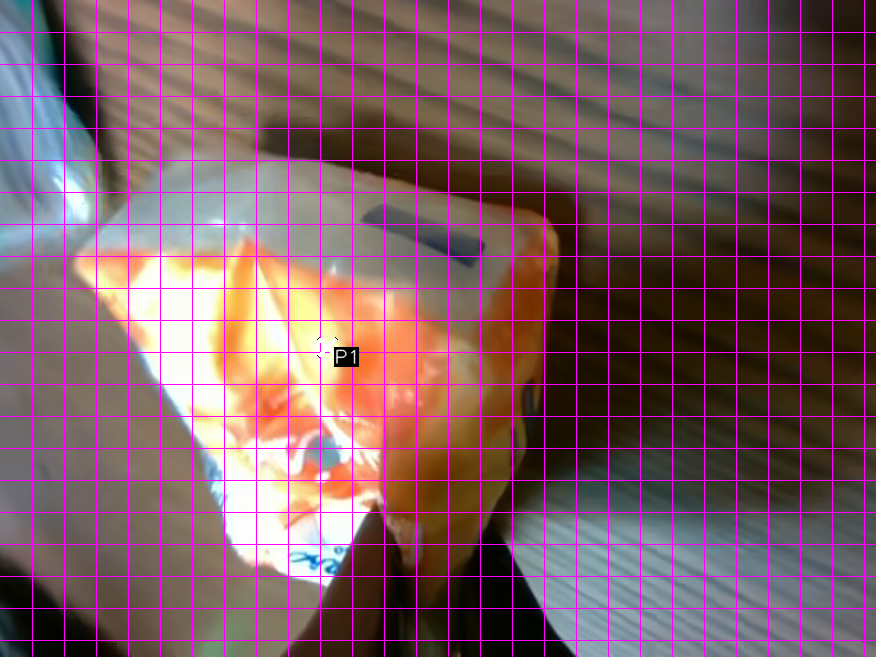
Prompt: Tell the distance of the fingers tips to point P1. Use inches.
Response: 1.9 inches

